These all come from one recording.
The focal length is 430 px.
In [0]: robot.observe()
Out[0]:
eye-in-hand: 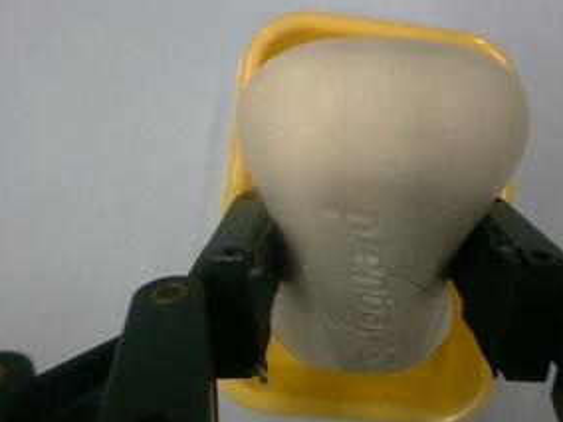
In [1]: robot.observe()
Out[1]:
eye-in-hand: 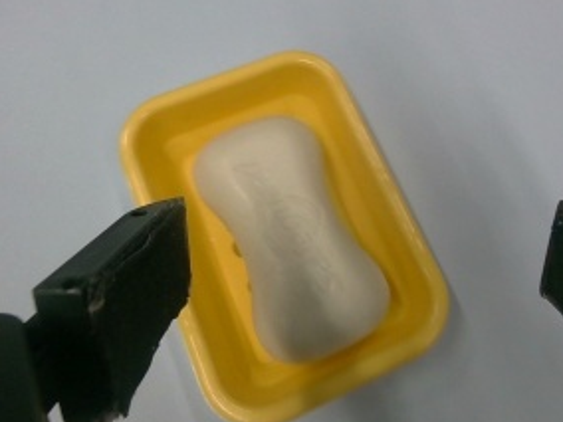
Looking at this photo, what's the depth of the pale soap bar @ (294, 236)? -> 14.9 cm
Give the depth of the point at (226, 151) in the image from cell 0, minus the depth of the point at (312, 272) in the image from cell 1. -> 2.5 cm
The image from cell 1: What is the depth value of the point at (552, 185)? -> 19.4 cm
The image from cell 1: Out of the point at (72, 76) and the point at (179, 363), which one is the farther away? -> The point at (72, 76)
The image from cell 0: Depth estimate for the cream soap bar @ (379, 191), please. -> 6.0 cm
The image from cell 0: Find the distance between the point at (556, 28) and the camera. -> 16.6 cm
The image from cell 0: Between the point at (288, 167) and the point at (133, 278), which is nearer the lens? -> The point at (288, 167)
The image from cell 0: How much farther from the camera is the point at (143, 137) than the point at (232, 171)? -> 4.2 cm
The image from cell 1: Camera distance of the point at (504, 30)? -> 21.6 cm
